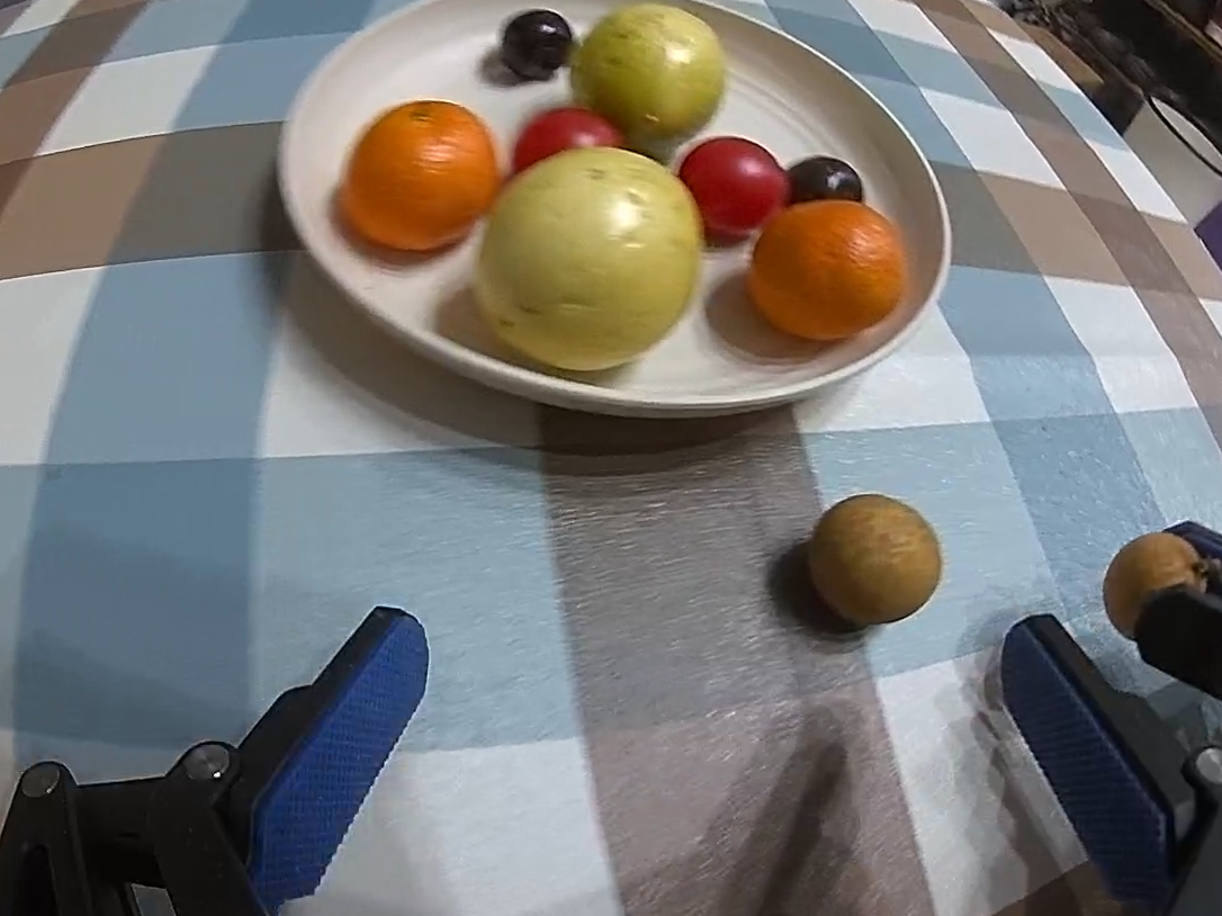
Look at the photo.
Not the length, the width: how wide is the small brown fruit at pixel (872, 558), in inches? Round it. Roughly 1 in
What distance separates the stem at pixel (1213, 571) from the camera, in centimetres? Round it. Roughly 13 cm
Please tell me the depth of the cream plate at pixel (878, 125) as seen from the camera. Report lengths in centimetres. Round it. Roughly 23 cm
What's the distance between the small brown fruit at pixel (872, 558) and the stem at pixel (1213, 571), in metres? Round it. Roughly 0.08 m
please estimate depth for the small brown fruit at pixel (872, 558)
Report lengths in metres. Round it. Roughly 0.13 m
